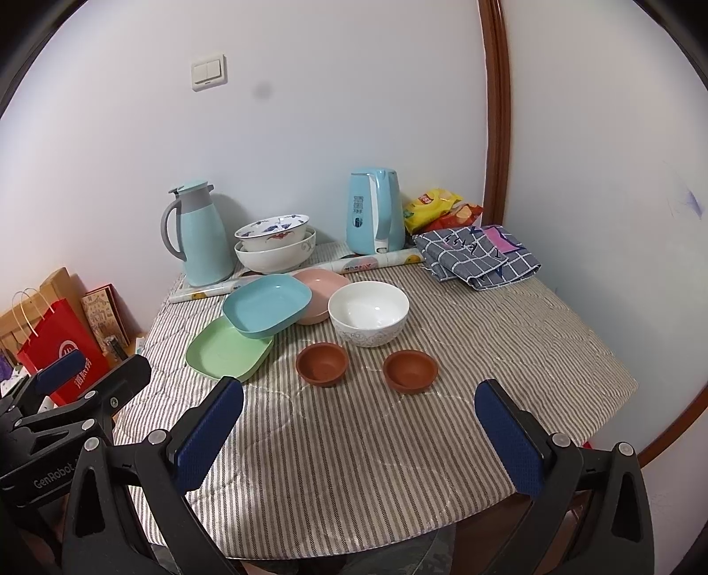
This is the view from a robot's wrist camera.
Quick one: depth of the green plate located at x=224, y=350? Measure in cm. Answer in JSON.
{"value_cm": 41.4}
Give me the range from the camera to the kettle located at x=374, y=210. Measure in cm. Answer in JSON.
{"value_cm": 58.2}
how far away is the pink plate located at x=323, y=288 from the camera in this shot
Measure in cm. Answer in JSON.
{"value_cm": 55.3}
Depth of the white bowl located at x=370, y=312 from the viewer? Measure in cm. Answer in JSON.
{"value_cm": 45.8}
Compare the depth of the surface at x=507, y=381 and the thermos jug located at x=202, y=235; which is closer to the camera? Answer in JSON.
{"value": "surface at x=507, y=381"}
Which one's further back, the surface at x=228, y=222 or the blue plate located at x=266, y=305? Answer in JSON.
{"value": "surface at x=228, y=222"}
